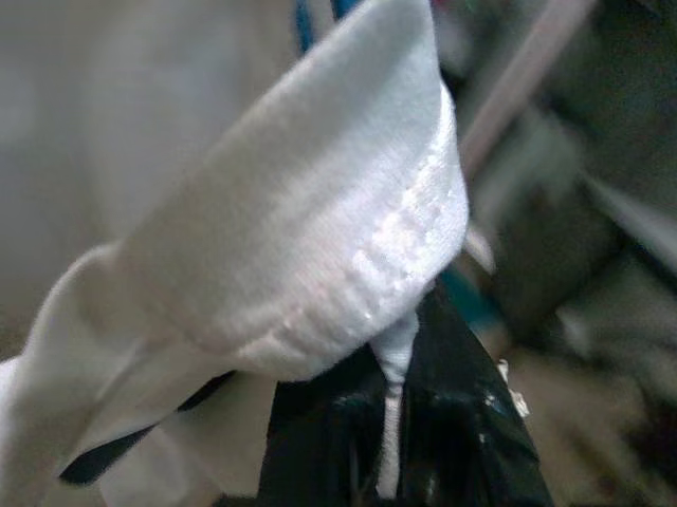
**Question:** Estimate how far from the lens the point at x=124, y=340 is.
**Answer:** 68 mm

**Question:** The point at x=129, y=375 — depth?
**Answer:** 72 mm

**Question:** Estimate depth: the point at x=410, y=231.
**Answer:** 60 mm

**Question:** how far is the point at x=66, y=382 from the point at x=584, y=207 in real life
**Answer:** 926 mm

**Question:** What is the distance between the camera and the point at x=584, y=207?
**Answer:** 828 mm

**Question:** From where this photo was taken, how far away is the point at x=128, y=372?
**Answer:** 72 mm

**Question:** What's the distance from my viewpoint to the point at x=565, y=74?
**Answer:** 790 mm

